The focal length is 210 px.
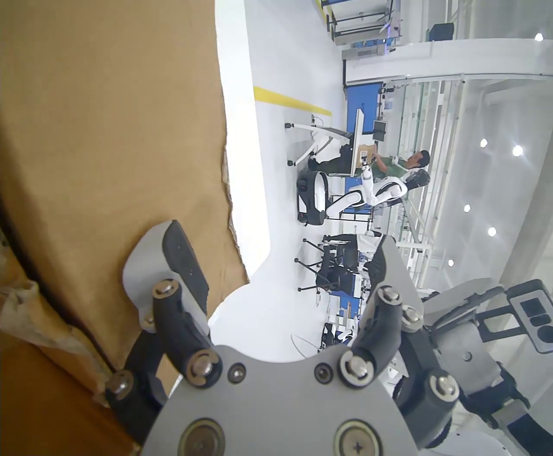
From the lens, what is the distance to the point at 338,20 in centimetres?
349.6

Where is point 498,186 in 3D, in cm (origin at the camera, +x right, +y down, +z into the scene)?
(474.6, -90.7, 421.9)

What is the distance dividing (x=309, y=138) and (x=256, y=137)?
2.730 meters

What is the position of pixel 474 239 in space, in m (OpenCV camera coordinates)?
(4.759, 0.300, 4.891)

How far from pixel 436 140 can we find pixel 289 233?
16.858ft

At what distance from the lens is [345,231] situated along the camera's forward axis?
502.2 cm

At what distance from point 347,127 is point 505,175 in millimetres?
3720

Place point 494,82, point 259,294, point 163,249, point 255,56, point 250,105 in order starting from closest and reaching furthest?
point 163,249
point 250,105
point 255,56
point 259,294
point 494,82

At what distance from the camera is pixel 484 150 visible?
4409 millimetres

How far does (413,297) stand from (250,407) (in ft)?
0.240

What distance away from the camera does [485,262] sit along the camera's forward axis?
467.1 cm

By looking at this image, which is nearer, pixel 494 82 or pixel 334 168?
pixel 334 168

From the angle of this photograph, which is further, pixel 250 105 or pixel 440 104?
pixel 440 104

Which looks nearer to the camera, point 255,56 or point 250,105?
point 250,105

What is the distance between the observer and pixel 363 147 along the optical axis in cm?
225.2

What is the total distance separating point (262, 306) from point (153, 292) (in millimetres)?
2299

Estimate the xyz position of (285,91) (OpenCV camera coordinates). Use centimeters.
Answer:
(2.9, -148.1, 219.8)

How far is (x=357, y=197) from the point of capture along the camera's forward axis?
2.663m

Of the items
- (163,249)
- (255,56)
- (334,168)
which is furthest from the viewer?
(334,168)

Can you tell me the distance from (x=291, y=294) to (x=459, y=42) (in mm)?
5697

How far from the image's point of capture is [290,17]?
2.108 m

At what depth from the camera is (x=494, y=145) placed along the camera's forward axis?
4181 millimetres

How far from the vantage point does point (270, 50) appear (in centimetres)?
183.1
